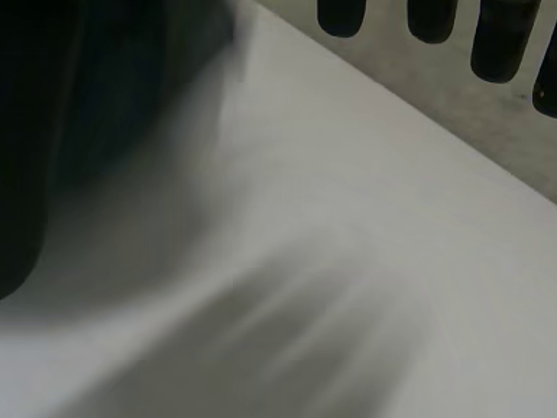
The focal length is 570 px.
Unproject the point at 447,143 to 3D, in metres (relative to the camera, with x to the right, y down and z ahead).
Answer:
(0.188, -0.072, 0.625)

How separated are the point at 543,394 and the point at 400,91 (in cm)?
41.1

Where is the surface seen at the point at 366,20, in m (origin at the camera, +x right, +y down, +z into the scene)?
(0.107, -0.225, 0.688)

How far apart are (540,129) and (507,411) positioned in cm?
37.1

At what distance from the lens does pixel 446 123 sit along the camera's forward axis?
0.670 meters

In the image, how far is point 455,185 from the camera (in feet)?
1.833

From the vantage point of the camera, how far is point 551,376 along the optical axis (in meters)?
0.400

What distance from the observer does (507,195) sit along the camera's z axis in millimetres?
586

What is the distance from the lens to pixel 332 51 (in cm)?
71.2

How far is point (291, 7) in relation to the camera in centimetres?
73.3

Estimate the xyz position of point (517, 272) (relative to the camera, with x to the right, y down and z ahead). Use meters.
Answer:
(0.210, 0.056, 0.484)

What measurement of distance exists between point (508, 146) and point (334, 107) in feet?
0.735

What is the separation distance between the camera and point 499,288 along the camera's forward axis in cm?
45.6

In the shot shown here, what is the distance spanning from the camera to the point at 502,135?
2.106ft

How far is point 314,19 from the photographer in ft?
2.366
